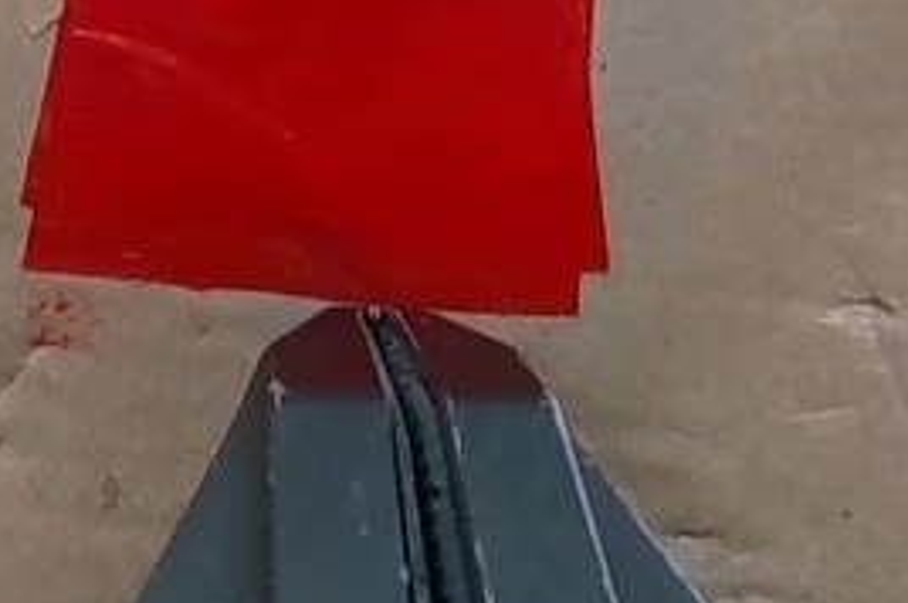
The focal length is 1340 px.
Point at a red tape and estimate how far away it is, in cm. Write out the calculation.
Position in the image: (320, 93)
Edges: (56, 43), (587, 86)
Span in the image = √((587 - 56)² + (86 - 43)²) = 533 px
Actual span ≈ 4.9 cm
Distance from the camera = focal length · actual span / span in the image = 1340 · 4.9 / 533 = 12.3 cm
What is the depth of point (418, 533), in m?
0.07
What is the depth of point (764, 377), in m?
0.11
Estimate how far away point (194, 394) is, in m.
0.11
